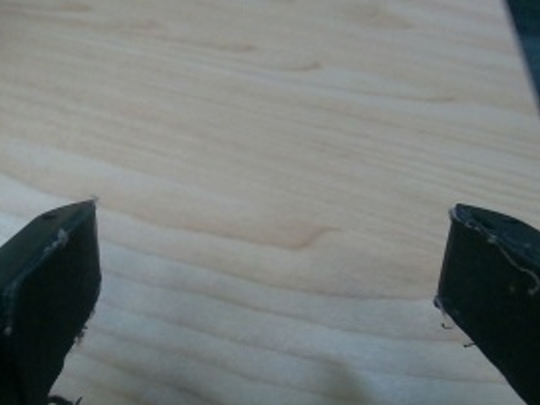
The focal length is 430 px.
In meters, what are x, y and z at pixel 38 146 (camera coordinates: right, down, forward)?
(-0.083, -0.020, 0.147)

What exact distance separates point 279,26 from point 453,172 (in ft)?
0.38

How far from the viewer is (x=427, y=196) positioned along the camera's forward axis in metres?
0.17

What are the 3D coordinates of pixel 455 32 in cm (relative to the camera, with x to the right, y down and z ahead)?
(10.6, -9.8, 26.2)

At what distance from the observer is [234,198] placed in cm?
15.0

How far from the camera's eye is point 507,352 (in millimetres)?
81

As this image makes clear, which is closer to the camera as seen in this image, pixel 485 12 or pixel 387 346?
pixel 387 346

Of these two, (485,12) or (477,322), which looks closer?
(477,322)

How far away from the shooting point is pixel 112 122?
162mm

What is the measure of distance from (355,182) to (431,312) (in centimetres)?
5.4

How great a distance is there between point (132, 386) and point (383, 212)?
10.2cm

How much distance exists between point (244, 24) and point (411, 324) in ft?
0.55

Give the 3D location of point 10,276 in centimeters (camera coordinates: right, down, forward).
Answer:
(-3.9, 1.1, 6.1)

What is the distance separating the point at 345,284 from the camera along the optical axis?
138mm

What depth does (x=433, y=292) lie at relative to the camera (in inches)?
5.60

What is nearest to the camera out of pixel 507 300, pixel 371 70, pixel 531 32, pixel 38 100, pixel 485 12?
pixel 507 300

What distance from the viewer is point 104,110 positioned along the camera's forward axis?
0.17m

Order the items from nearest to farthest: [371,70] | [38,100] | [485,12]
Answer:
[38,100] < [371,70] < [485,12]

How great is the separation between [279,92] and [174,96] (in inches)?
1.86

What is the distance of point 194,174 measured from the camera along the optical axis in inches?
6.05

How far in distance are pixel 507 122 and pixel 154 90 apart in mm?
162

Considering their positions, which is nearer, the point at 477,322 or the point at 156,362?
the point at 477,322

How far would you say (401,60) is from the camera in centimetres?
23.1
